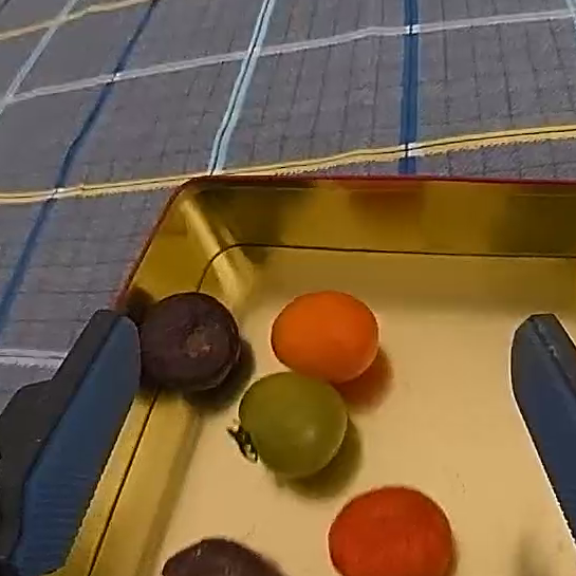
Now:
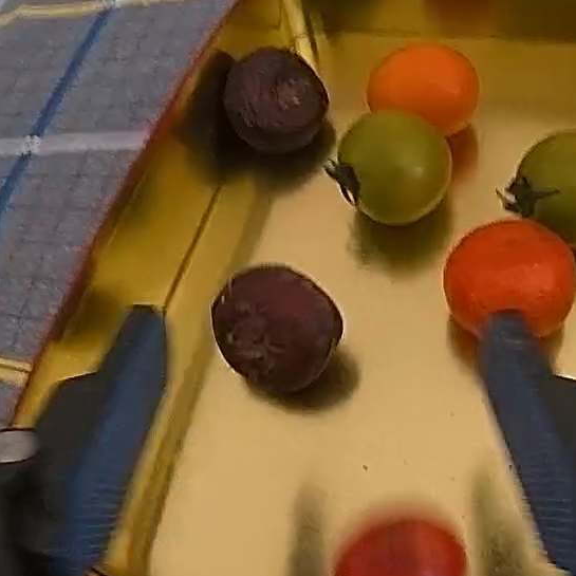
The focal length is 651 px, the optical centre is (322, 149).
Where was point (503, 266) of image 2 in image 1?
[374, 544]
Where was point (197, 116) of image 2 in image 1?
hidden
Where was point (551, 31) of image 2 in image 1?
[463, 248]
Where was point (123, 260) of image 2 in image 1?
hidden
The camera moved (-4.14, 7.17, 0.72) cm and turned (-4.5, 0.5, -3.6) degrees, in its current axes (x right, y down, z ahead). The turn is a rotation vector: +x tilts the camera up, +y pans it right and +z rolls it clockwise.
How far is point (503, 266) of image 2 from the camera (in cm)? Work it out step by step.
Same point in image 1: (374, 544)
Lens distortion: too large to triangulate
Estimated depth ≈ 16.4 cm
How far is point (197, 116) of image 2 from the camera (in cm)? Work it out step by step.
Same point in image 1: hidden, so can't triangulate
Estimated depth ≈ 21.8 cm
